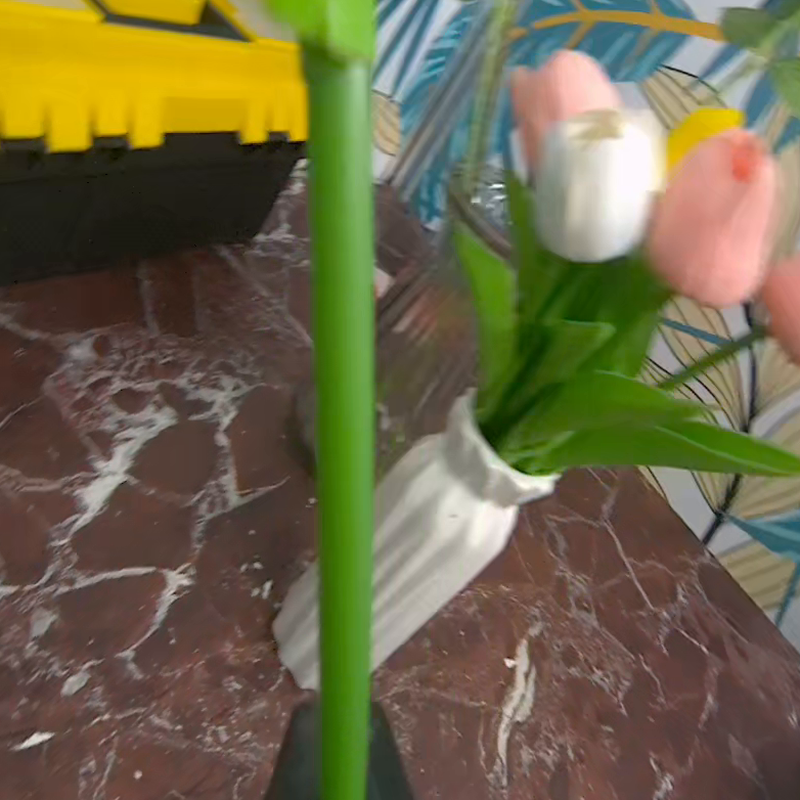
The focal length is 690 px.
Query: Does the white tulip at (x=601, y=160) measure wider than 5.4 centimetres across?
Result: no
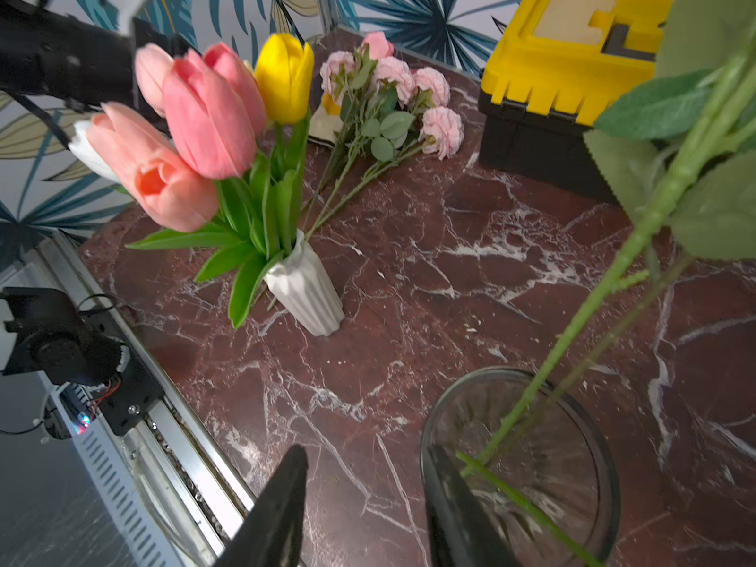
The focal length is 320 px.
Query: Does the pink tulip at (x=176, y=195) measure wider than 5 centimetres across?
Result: no
